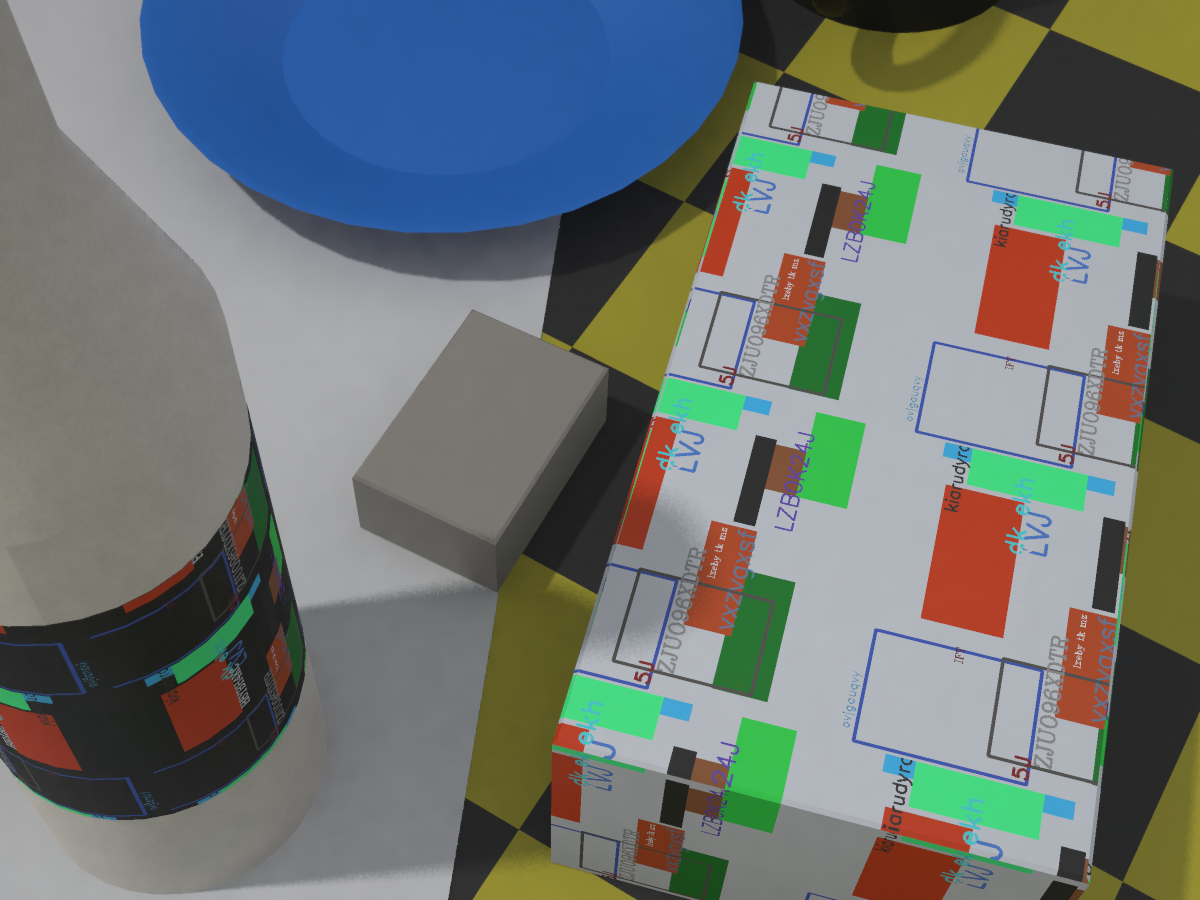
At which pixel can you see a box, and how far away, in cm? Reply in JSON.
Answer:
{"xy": [875, 525], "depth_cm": 33.2}

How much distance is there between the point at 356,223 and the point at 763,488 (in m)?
0.135

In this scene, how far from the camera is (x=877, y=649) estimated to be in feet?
1.042

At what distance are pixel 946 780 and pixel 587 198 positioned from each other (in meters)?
0.179

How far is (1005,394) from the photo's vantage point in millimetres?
349

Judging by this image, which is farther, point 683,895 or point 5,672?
point 683,895

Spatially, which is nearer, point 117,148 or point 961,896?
point 961,896

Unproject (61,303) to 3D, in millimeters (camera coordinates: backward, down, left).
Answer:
(-220, -18, 67)

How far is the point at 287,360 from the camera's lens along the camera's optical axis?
0.422m

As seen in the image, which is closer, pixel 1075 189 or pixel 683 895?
pixel 683 895

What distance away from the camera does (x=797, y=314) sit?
1.177 ft

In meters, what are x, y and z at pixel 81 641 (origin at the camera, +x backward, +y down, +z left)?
(-0.260, 0.028, 0.076)

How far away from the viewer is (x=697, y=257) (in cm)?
44.3

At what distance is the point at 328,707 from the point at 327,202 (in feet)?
0.410

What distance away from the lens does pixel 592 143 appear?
0.451 meters

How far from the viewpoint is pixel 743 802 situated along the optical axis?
0.305 meters

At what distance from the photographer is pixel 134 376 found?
0.232 metres
